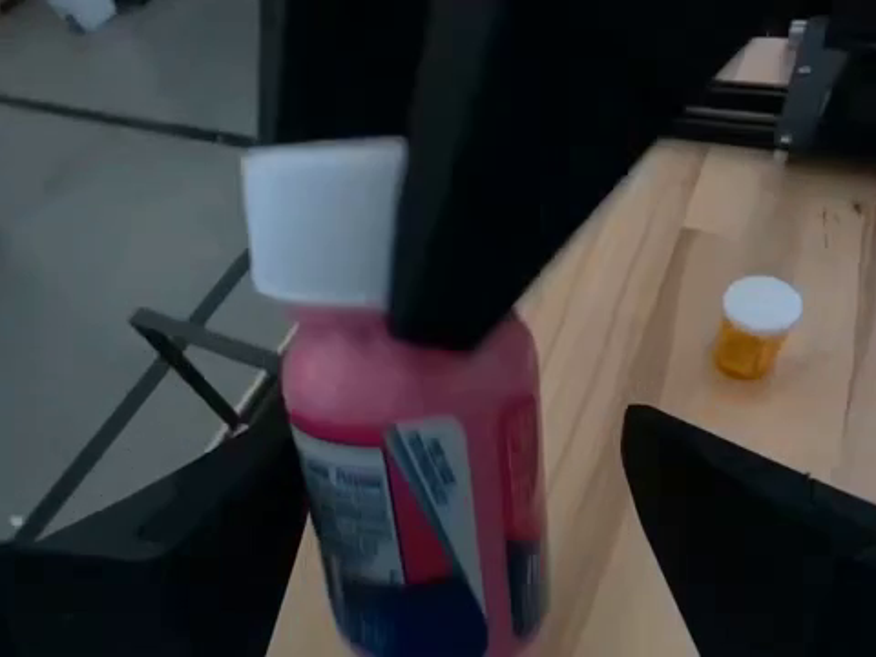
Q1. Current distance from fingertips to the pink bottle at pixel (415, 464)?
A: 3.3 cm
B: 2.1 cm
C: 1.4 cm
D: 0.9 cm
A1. A

